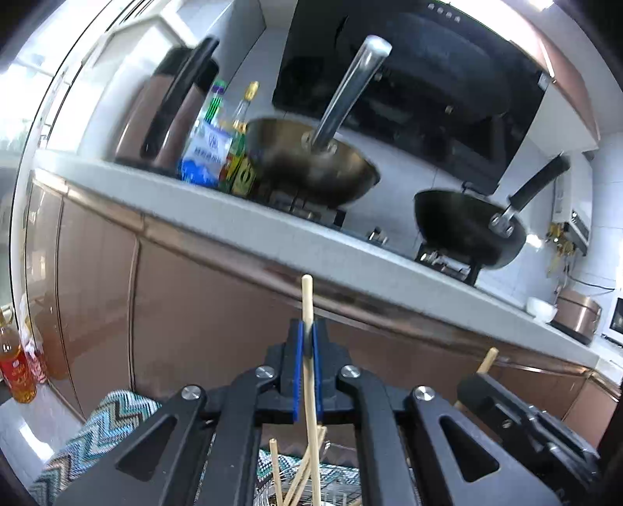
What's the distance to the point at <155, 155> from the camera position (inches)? 11.8 inches
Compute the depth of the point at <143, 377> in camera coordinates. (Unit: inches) 11.3 inches
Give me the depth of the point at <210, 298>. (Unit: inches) 10.0 inches
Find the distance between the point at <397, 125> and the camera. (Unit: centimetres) 67.1 centimetres
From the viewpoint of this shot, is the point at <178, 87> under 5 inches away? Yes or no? no
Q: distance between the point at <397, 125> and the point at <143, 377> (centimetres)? 94.5 centimetres
